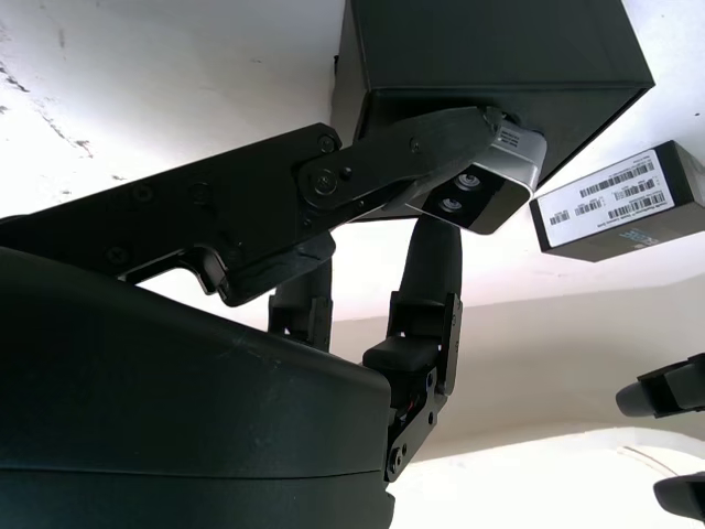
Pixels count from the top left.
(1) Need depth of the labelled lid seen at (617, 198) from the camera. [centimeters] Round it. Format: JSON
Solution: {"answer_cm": 26}
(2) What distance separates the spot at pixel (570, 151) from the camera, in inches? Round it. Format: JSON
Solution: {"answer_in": 6}
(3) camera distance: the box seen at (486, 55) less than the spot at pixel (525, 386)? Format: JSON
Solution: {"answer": true}
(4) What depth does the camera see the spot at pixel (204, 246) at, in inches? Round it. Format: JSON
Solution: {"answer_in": 3}
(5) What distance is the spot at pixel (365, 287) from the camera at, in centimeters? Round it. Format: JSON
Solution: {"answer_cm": 51}
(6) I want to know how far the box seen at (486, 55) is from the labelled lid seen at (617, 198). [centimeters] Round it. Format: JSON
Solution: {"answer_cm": 19}
